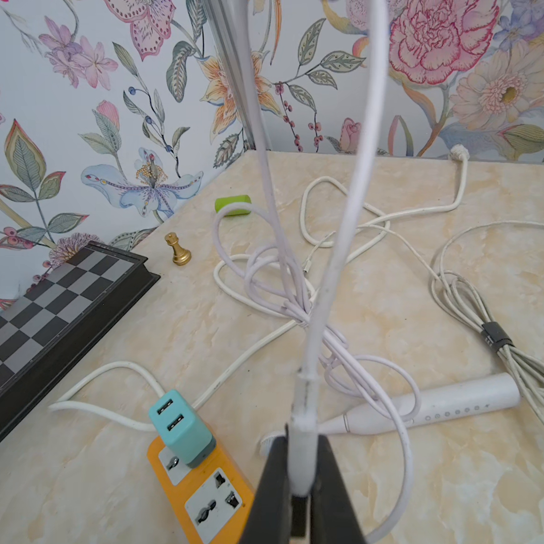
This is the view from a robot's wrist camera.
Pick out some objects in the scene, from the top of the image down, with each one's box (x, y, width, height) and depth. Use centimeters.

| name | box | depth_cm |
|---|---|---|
| gold chess piece | [165, 232, 27, 34] | 49.4 |
| white electric toothbrush | [260, 373, 260, 83] | 24.6 |
| teal USB charger | [148, 389, 68, 79] | 23.0 |

